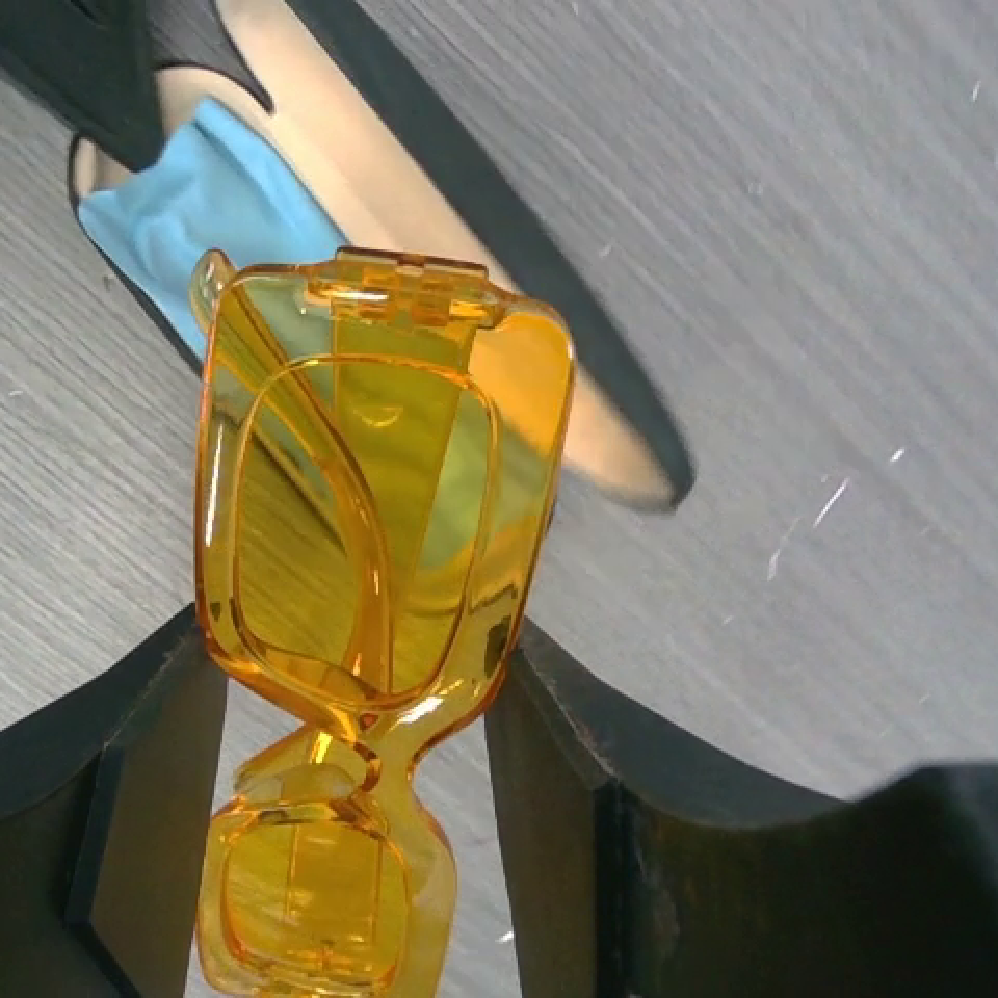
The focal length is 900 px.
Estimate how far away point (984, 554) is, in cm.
28.6
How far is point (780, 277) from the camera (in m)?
0.27
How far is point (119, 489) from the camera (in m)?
0.26
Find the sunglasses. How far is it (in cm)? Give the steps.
Pixel: (381, 489)
Opposite edges: (199, 623), (517, 622)
Size in pixels = √((517 − 199)² + (623 − 622)²) = 318 px
True size ≈ 4.5 cm
Distance = focal length × true size / size in pixels = 900 × 4.5 / 318 = 12.7 cm
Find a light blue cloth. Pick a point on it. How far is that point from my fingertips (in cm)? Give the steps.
Where the fingertips would meet: pixel (349, 619), depth ≈ 14.9 cm
Light blue cloth: pixel (159, 192), depth ≈ 23.4 cm
Ahead = object depth − fingertip depth = 23.4 − 14.9 = 8.5 cm
Right of the fingertips ≈ -5.1 cm
Down from the fingertips ≈ -10.1 cm
Total distance = √(ahead² + right² + down²) = √(8.5² + (-5.1)² + (-10.1)²) = 14.2 cm
